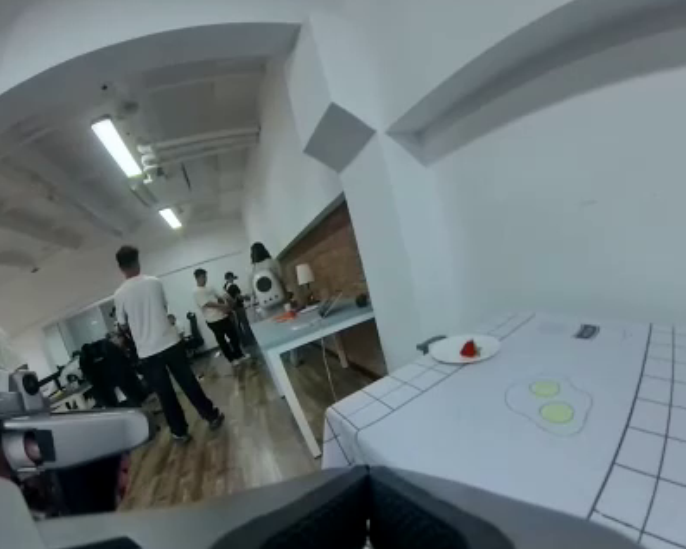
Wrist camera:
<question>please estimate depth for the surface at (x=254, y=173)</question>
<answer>371.3 cm</answer>
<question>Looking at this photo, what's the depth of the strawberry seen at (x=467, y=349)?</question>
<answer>47.8 cm</answer>
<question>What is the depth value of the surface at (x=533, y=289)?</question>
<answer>73.0 cm</answer>
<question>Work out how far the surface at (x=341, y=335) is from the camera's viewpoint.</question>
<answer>254.7 cm</answer>
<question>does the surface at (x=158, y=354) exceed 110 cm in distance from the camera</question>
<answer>Yes</answer>
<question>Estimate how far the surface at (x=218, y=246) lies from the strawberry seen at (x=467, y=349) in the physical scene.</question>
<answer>598.3 cm</answer>
